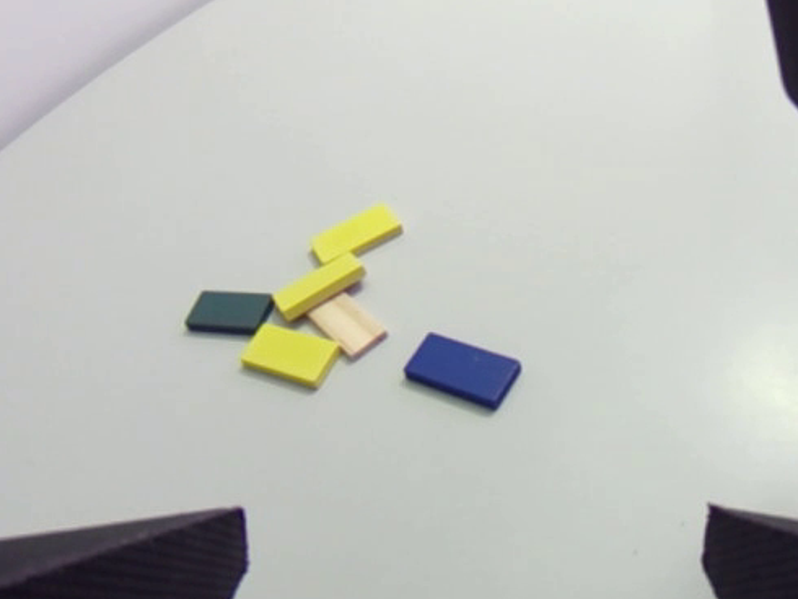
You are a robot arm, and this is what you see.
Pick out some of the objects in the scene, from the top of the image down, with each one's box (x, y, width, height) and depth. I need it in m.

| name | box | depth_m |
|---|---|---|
| yellow block | [311, 203, 91, 61] | 0.350 |
| yellow block | [274, 254, 91, 67] | 0.328 |
| dark green block | [186, 291, 86, 44] | 0.333 |
| light wooden block | [308, 293, 78, 67] | 0.316 |
| yellow block | [241, 324, 98, 63] | 0.304 |
| blue block | [404, 334, 117, 76] | 0.281 |

